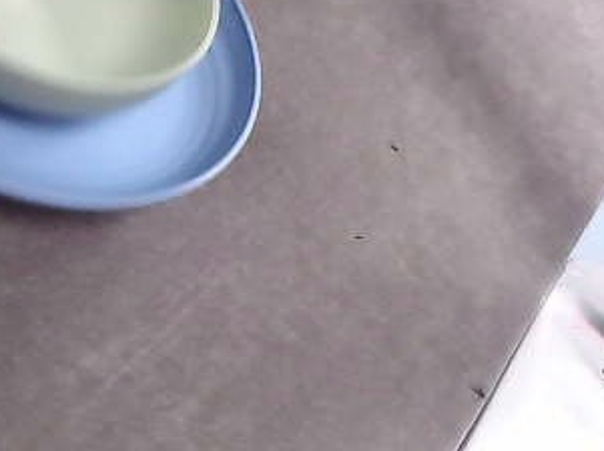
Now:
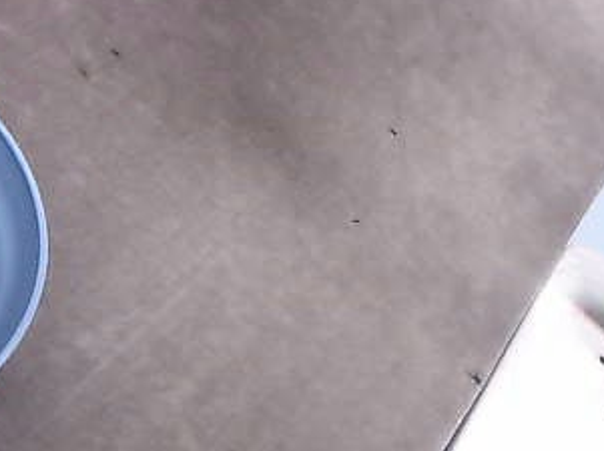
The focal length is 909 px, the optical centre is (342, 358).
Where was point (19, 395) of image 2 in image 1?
[24, 416]
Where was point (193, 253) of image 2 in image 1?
[196, 272]
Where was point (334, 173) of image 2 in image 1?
[335, 190]
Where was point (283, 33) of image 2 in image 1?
[284, 51]
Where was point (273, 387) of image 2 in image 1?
[277, 405]
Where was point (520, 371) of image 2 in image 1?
[524, 385]
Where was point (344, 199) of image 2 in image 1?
[346, 216]
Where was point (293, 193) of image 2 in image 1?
[296, 210]
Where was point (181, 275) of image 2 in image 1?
[185, 294]
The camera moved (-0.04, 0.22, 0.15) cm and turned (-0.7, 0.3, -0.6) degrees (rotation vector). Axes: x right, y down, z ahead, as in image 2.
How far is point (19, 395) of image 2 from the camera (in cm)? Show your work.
In image 1: (24, 416)
Lens distortion: small
With the camera's turn undone = (24, 416) rotated by (0.7, -0.3, 0.6) degrees = (18, 402)
Parallax in y = 402 - 395 = 7 px, too small to triangulate
Depth: about 36.0 cm
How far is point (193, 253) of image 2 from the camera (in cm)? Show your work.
In image 1: (196, 272)
Lens distortion: small
With the camera's turn undone = (196, 272) rotated by (0.7, -0.3, 0.6) degrees = (192, 259)
Parallax in y = 259 - 253 = 6 px, too small to triangulate
Depth: about 43.1 cm
